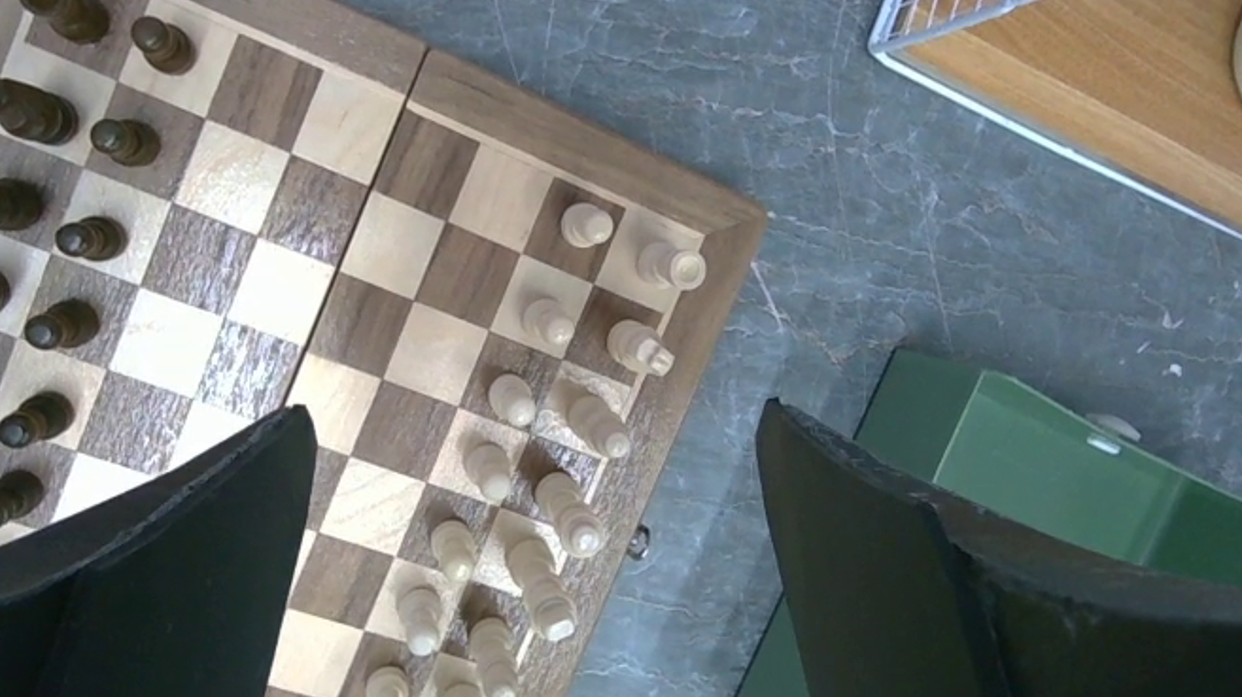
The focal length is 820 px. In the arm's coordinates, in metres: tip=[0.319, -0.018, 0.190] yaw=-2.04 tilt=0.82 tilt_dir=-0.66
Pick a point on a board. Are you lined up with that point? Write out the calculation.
Board: at (341, 208)
Spot straight below the gripper: (458, 341)
Offset right in the image ≈ -0.041 m
Offset up in the image ≈ 0.048 m
Image right, in the arm's axes = (cos(yaw), sin(yaw)) = (cos(-2.04), sin(-2.04)) = (-0.452, -0.892)
Image up, in the arm's axes = (-sin(yaw), cos(yaw)) = (0.892, -0.452)
Move = offset right · image right + offset up · image up = -0.041 · (-0.452, -0.892) + 0.048 · (0.892, -0.452) = (0.061, 0.015) m
Goal = tip + move = (0.319, -0.018) + (0.061, 0.015) = (0.380, -0.003) m
Distance to move = √(0.061² + 0.015²) = 0.063 m
Lined up (within 0.02 m)? 0.063 ≥ 0.02, so no
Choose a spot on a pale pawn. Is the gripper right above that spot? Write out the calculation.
Pale pawn: at (558, 492)
Spot straight below the gripper: (458, 341)
Offset right in the image ≈ 0.037 m
Offset up in the image ≈ -0.057 m
Image right, in the arm's axes = (cos(yaw), sin(yaw)) = (cos(-2.04), sin(-2.04)) = (-0.452, -0.892)
Image up, in the arm's axes = (-sin(yaw), cos(yaw)) = (0.892, -0.452)
Move = offset right · image right + offset up · image up = 0.037 · (-0.452, -0.892) + (-0.057) · (0.892, -0.452) = (-0.068, -0.007) m
Goal = tip + move = (0.319, -0.018) + (-0.068, -0.007) = (0.251, -0.025) m
Distance to move = √((-0.068)² + (-0.007)²) = 0.068 m
Lined up (within 0.02 m)? 0.068 ≥ 0.02, so no
